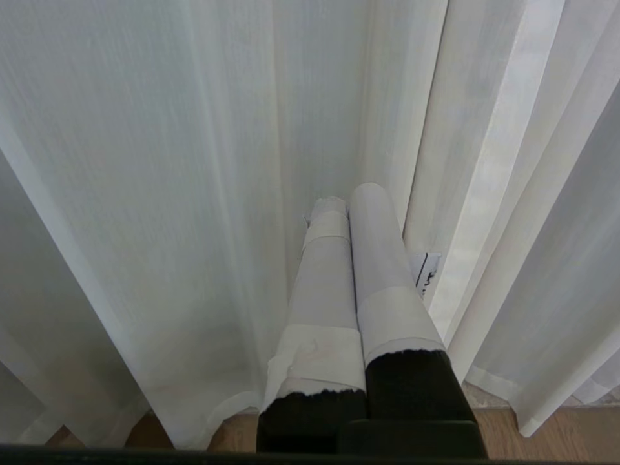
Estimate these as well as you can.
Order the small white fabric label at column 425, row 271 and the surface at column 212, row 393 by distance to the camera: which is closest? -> small white fabric label at column 425, row 271
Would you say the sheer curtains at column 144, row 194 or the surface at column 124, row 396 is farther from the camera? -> surface at column 124, row 396
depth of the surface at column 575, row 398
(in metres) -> 0.918
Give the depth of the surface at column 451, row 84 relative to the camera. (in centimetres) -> 32.6
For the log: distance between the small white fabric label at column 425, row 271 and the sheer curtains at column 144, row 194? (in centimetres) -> 33.2
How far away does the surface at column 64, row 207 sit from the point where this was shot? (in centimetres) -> 44.0
